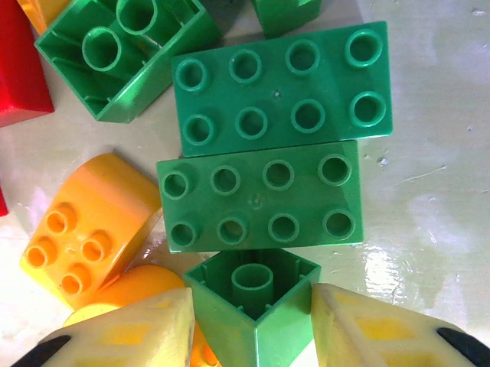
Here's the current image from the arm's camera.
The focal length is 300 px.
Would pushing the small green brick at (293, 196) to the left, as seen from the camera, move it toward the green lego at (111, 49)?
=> yes
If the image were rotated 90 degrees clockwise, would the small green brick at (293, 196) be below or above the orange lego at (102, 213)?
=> below
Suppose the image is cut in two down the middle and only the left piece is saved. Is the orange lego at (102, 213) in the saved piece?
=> yes
